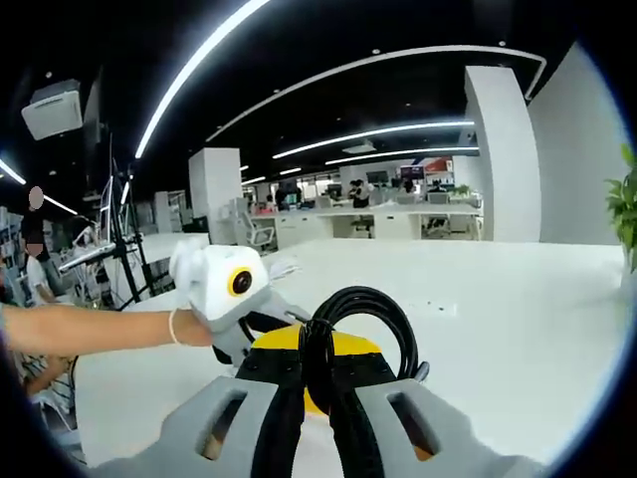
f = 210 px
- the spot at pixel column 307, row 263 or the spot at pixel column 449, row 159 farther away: The spot at pixel column 449, row 159
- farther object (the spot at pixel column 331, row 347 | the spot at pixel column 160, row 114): The spot at pixel column 160, row 114
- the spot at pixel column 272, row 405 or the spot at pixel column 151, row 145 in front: The spot at pixel column 272, row 405
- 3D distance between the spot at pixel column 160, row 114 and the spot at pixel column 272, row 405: 3553 mm
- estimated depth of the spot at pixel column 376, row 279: 526 mm
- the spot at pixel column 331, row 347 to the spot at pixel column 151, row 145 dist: 5260 mm
